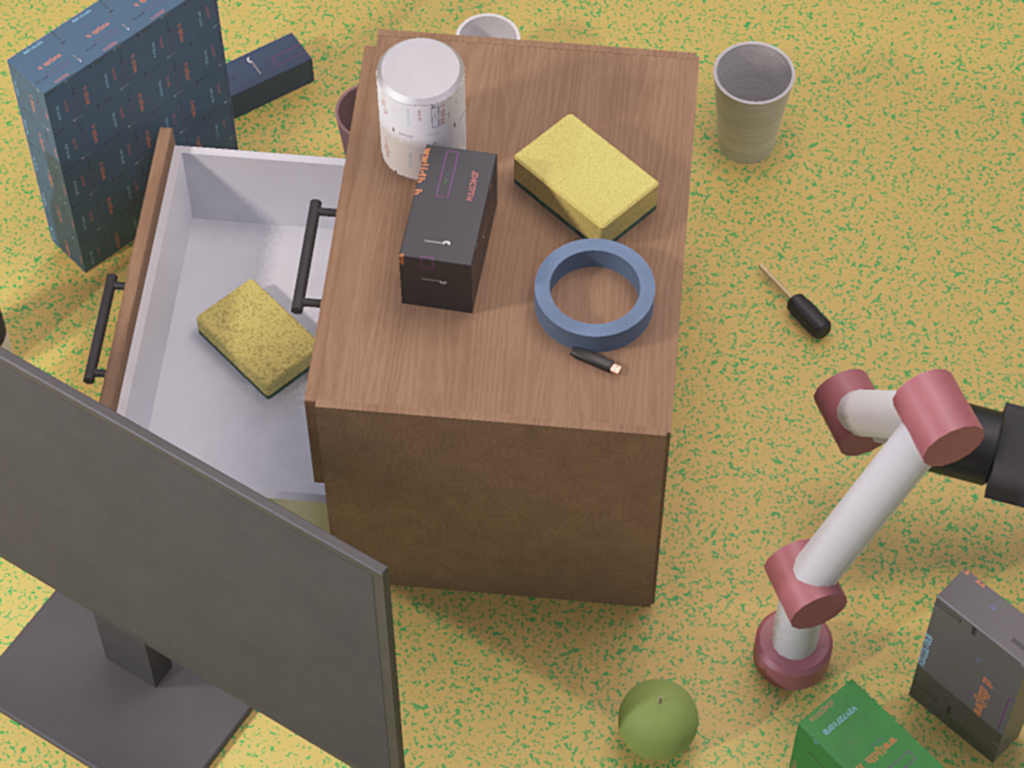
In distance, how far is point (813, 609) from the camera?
85.43 inches

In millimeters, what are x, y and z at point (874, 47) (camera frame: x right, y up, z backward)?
(381, 354, -2701)

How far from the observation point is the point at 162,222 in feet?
7.97

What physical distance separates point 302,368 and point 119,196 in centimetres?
25.1

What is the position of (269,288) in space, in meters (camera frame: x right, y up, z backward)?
(-0.237, 0.094, -2.517)

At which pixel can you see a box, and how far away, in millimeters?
(974,665), 2160 millimeters

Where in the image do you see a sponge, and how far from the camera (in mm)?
(585, 181), 2188 mm

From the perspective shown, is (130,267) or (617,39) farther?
(617,39)

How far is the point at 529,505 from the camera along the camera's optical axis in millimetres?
2204

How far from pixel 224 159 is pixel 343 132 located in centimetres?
11.9

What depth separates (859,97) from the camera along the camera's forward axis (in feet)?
8.74

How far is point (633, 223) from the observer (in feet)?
7.23

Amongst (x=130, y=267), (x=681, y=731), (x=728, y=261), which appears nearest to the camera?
(x=681, y=731)

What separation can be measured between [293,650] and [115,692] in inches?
13.60

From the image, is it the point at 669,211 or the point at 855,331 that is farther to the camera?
the point at 855,331

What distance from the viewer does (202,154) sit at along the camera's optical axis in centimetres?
247.6

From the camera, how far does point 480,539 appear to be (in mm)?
2261

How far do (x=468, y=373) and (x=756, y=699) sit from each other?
0.42 m

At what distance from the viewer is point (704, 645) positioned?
2.31 meters
